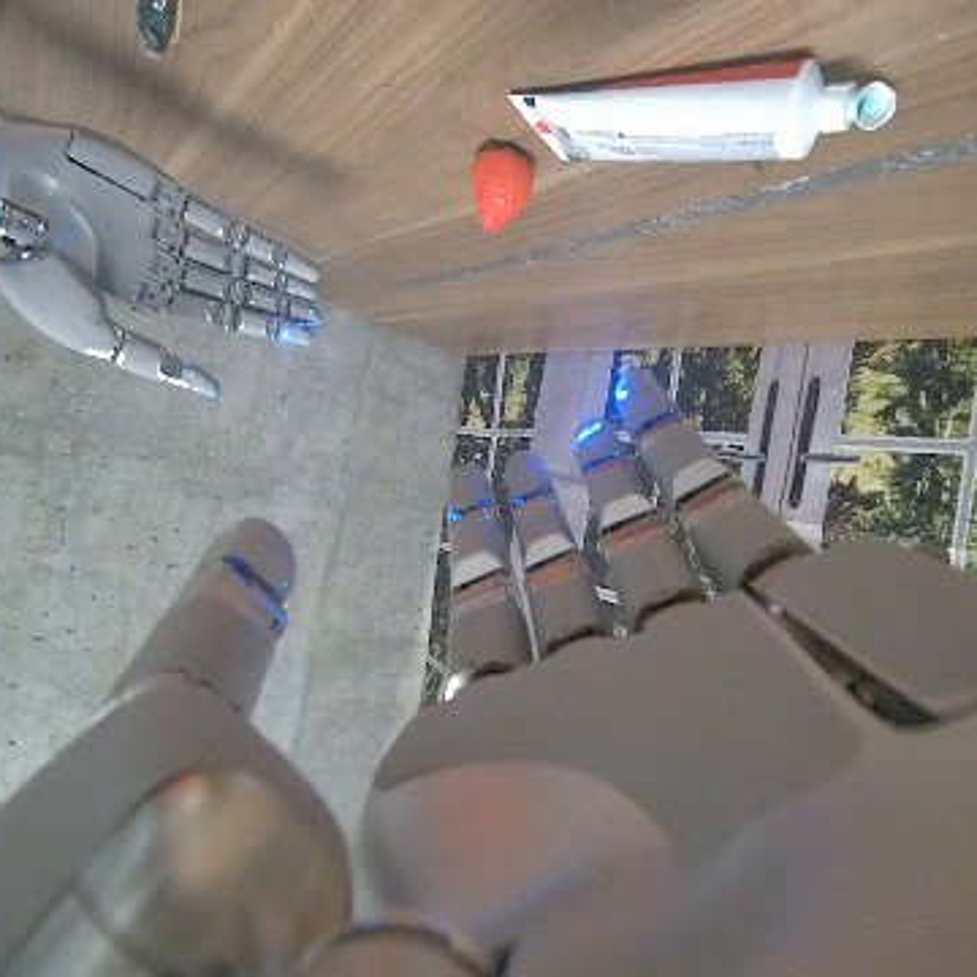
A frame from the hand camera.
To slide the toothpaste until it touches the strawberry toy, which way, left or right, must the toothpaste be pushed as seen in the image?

left

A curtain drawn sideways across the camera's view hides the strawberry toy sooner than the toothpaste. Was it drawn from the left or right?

left

